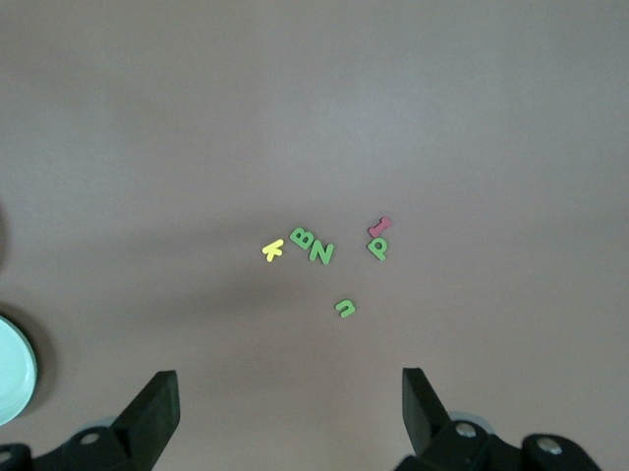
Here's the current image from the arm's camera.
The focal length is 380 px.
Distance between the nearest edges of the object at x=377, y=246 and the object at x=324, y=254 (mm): 51
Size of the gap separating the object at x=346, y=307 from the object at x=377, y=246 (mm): 76
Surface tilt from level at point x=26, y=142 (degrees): 0
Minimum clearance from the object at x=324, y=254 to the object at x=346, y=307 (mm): 61
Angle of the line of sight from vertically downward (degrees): 10
